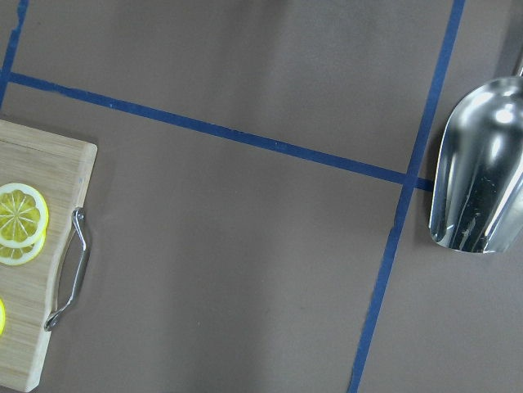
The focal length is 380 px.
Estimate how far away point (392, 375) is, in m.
0.343
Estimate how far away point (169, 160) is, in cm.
35.8
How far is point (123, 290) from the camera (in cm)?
36.0
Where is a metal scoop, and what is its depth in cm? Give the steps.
Position in the image: (476, 212)
Edge pixels: (476, 89), (476, 252)
Span in pixels = 252 - 89 = 163 px
Physical span ≈ 13.6 cm
Depth = focal length · physical span / span in pixels = 380 · 13.6 / 163 = 31.7 cm
